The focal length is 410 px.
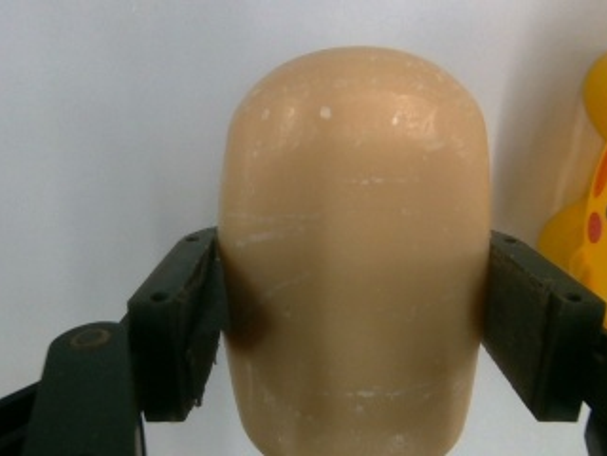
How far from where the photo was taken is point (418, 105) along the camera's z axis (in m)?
0.074

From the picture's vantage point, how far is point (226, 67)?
0.153 meters

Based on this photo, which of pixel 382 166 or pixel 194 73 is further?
pixel 194 73

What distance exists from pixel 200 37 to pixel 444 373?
0.137m

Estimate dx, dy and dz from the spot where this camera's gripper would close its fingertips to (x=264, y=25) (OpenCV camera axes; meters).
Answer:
(-0.024, -0.080, 0.037)

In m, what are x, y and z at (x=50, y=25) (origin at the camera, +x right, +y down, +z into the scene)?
(-0.091, -0.073, 0.148)

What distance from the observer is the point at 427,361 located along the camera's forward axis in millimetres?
82

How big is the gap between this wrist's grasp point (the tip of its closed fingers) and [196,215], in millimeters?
82

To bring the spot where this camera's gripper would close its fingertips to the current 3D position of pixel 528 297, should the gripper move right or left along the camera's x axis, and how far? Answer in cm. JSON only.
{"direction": "right", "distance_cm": 3.2}

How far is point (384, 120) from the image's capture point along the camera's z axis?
0.073 metres

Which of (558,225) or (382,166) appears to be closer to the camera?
(382,166)

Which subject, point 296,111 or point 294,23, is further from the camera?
point 294,23

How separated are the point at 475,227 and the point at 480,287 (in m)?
0.014

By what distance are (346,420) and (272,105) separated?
0.207ft

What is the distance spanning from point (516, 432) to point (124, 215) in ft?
0.720

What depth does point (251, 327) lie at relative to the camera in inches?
3.35

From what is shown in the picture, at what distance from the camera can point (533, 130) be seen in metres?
0.163

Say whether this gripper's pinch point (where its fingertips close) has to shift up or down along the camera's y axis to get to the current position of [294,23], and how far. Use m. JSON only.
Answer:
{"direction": "up", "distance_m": 0.080}

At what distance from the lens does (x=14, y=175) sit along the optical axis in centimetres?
16.5

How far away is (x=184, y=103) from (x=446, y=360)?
12.9 centimetres

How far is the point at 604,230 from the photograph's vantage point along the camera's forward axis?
12.5 centimetres

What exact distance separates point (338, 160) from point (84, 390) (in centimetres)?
5.2

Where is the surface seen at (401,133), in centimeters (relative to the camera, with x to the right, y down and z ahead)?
(1.8, -1.7, 7.4)

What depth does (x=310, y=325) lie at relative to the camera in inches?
3.14

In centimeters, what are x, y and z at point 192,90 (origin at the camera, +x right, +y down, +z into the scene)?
(-4.2, -5.2, 15.6)
